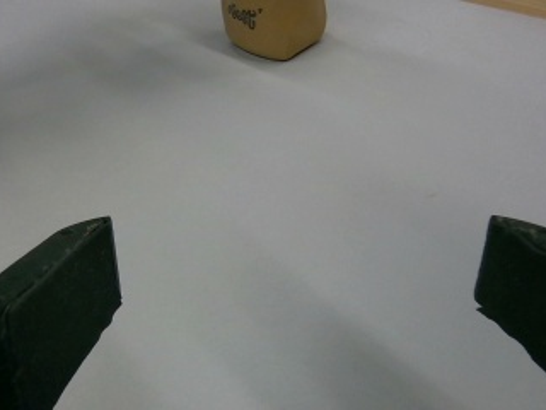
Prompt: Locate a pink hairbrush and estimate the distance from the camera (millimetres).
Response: This photo doesn't show any pink hairbrush.

